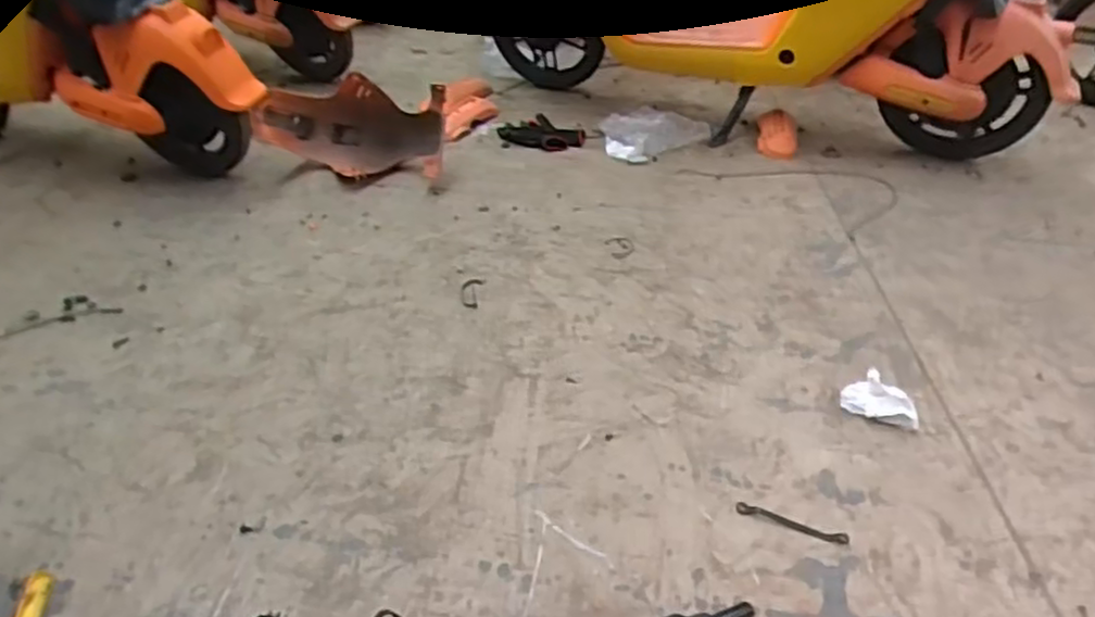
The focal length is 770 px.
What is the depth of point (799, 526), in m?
0.968
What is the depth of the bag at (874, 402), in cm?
110.9
